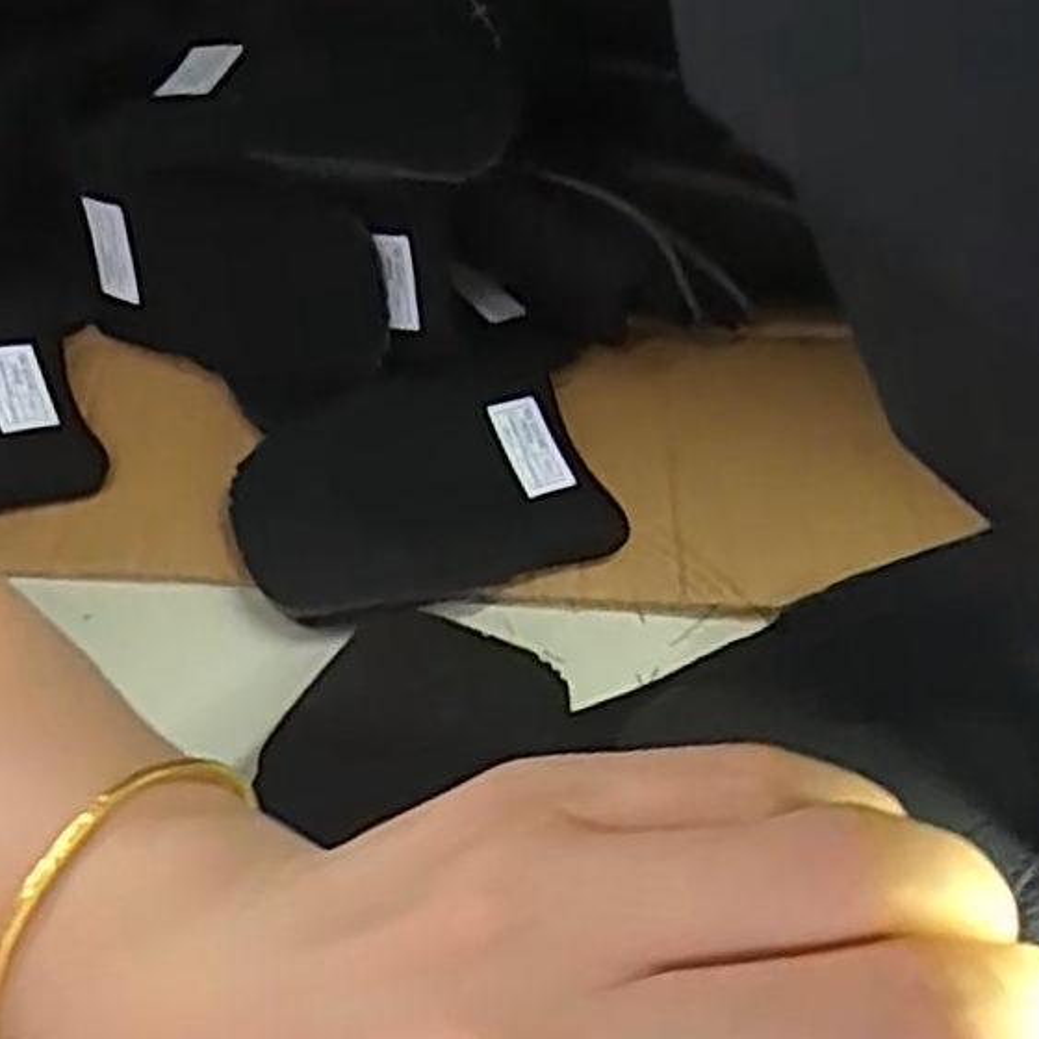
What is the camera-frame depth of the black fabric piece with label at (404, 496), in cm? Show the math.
Edges: (233, 539), (574, 448)
Real size across the line of sight ≈ 12.8 cm
Size in pixels = √((574 - 233)² + (539 - 448)²) = 353 px
Focal length ≈ 1260 px
Depth = focal length · real size / size in pixels = 1260 · 12.8 / 353 = 45.7 cm
